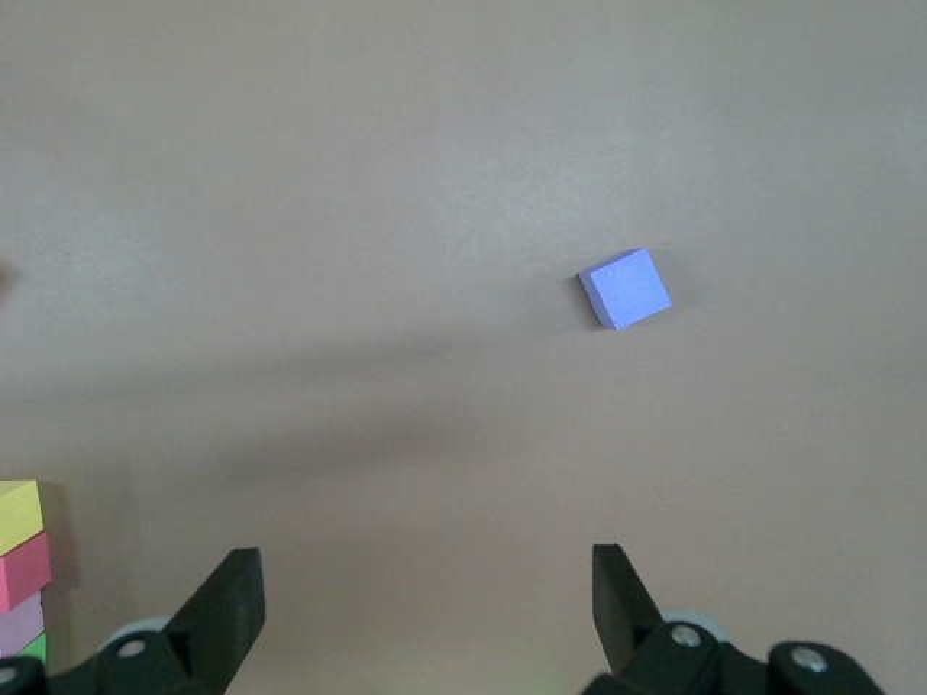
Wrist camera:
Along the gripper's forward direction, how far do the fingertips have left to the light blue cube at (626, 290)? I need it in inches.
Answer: 14.8
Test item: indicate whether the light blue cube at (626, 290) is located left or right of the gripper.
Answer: right
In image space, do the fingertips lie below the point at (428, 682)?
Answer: no
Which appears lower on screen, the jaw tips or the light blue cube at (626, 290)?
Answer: the jaw tips
